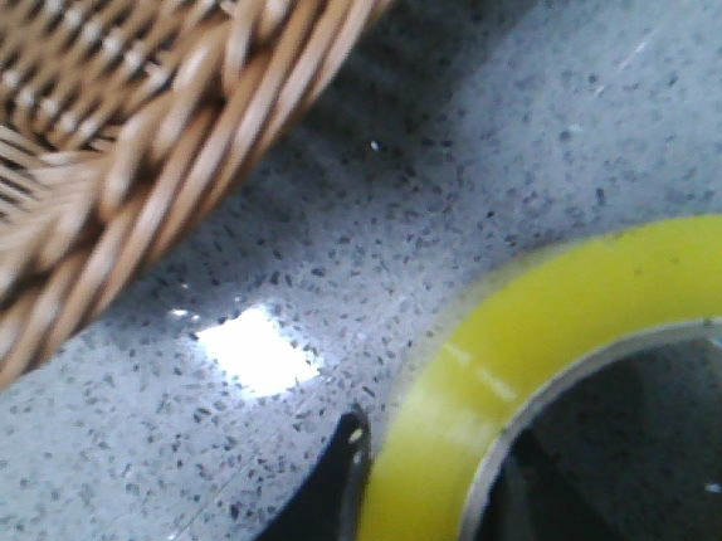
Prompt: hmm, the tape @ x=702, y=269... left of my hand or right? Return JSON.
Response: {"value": "right"}

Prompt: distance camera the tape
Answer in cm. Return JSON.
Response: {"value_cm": 9}

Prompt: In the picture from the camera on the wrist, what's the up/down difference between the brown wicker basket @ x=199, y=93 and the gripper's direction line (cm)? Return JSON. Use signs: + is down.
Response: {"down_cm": -7}

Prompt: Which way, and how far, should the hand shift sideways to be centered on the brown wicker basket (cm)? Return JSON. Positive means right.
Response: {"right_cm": -3}

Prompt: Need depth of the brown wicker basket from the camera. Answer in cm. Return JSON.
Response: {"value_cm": 8}

